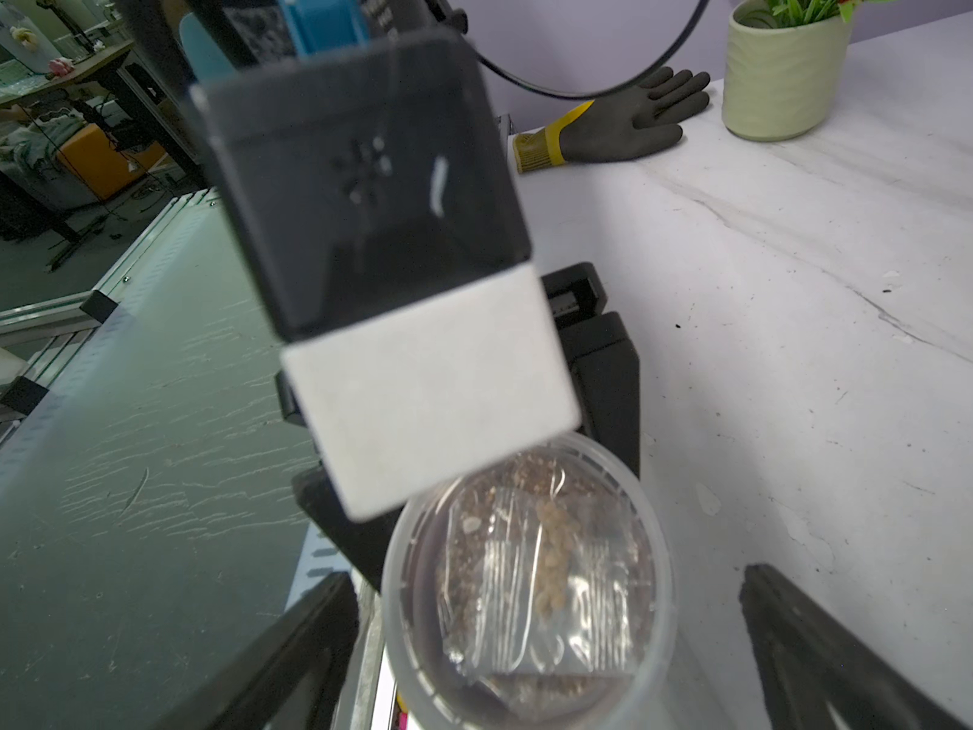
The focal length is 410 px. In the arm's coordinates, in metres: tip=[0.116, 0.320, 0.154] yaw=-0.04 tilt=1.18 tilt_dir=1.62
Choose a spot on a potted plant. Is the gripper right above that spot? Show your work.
Potted plant: pixel (786, 36)
Where the gripper would land: (548, 589)
Error right in the picture ≈ 0.191 m
Error up in the picture ≈ 0.384 m
Picture right, in the arm's axes = (cos(yaw), sin(yaw)) = (cos(-0.04), sin(-0.04)) = (0.999, -0.040)
Picture up, in the arm's axes = (-sin(yaw), cos(yaw)) = (0.040, 0.999)
Move = error right * picture right + error up * picture up = 0.191 * (0.999, -0.040) + 0.384 * (0.040, 0.999) = (0.206, 0.376) m
New position = tip + move = (0.116, 0.320) + (0.206, 0.376) = (0.322, 0.696) m
Length of the move = sqrt(0.206^2 + 0.376^2) = 0.429 m
Lined up (within 0.02 m)? 0.429 >= 0.02, so no
